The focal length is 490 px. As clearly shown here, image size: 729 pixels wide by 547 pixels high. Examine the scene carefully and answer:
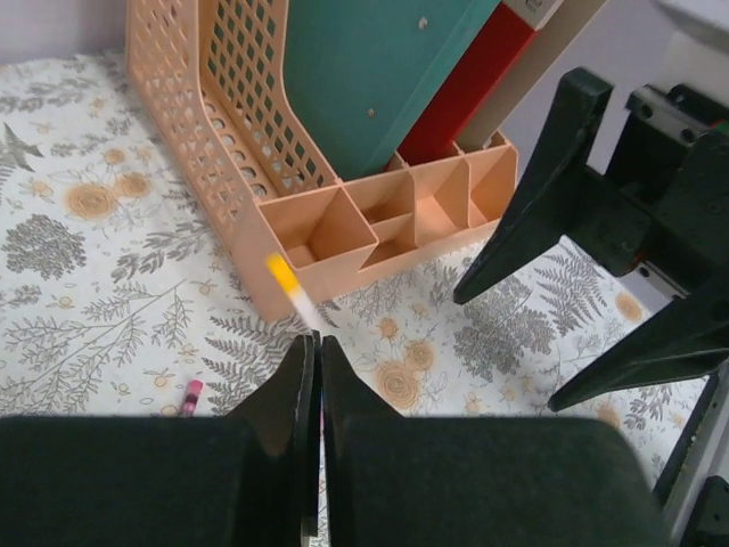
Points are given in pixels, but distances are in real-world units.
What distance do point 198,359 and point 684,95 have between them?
34.1 centimetres

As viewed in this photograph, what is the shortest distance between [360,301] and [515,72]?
271 millimetres

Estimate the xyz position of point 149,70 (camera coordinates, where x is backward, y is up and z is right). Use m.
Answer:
(-0.458, 0.197, -0.208)

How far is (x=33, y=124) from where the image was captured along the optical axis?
42.6cm

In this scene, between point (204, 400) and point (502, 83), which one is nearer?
point (204, 400)

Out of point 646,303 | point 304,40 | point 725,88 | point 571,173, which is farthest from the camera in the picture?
point 646,303

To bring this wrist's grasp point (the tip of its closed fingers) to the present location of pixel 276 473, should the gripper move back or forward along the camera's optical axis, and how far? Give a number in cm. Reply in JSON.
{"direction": "back", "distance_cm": 10.2}

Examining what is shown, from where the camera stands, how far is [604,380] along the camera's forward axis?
21.6 centimetres

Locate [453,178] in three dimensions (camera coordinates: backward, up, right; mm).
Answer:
(-525, 100, 93)

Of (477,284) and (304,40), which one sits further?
(304,40)

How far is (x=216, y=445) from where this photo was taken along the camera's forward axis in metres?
0.033

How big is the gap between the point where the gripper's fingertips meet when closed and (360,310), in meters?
0.319

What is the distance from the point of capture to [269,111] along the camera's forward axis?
46.8 centimetres

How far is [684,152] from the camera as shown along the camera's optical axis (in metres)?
0.218

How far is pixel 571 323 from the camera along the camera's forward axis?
0.582 meters

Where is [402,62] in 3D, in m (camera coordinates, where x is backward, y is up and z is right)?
(-0.403, 0.172, 0.030)

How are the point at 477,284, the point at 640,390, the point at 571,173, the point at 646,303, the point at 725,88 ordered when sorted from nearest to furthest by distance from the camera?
the point at 725,88, the point at 571,173, the point at 477,284, the point at 640,390, the point at 646,303

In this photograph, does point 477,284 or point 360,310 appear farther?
point 360,310

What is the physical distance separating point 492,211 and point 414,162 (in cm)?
12.3

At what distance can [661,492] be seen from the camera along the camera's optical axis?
1.653 ft

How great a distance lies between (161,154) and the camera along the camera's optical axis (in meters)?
0.468

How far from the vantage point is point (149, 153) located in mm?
463

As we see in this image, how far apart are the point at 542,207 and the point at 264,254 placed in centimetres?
21.1

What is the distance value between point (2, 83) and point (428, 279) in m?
0.459

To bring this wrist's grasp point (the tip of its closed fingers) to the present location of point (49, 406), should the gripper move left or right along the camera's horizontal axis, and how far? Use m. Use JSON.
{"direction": "left", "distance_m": 0.202}

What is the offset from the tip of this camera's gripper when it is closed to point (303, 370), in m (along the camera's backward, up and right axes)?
(0.039, -0.002, 0.000)

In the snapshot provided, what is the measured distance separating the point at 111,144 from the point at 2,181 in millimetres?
100
